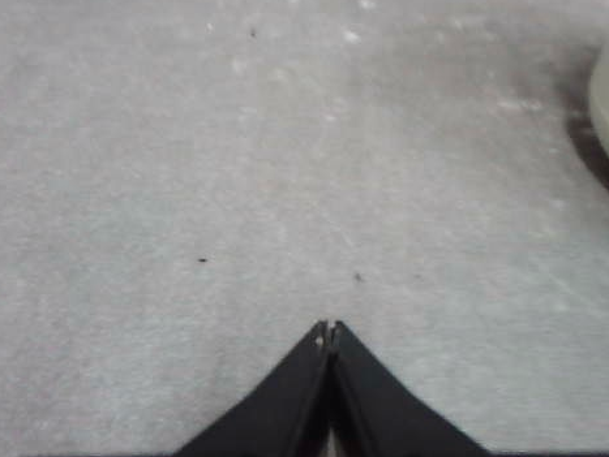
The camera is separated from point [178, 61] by 0.415 m.
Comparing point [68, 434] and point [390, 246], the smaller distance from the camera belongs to point [68, 434].
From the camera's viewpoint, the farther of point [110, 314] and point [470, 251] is point [470, 251].
